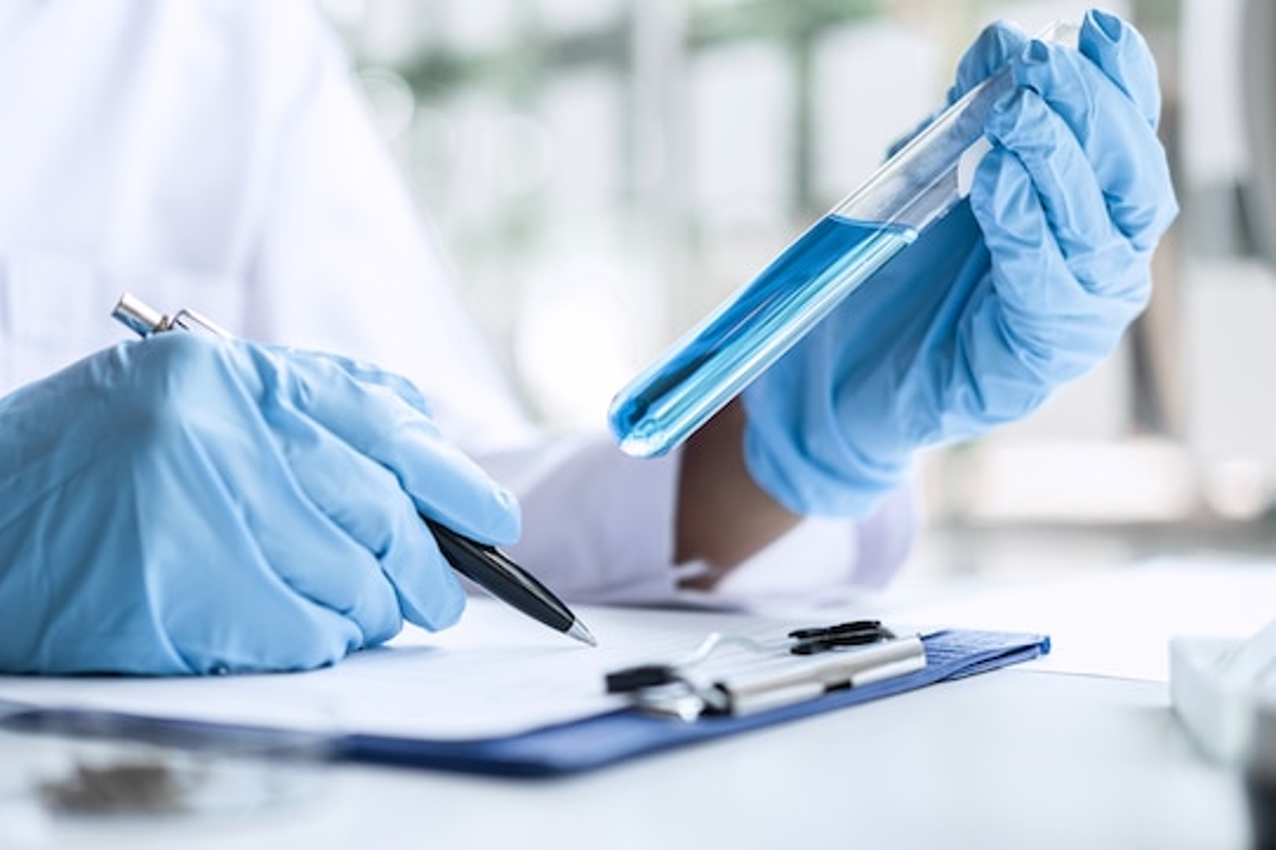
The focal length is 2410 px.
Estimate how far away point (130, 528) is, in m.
0.54
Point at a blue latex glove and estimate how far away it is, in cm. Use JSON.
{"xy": [985, 281], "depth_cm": 67.0}
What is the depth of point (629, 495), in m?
0.74
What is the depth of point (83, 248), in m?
0.84
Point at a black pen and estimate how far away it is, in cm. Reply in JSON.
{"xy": [448, 540], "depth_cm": 60.0}
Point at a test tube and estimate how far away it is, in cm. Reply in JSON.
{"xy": [813, 276], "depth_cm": 58.5}
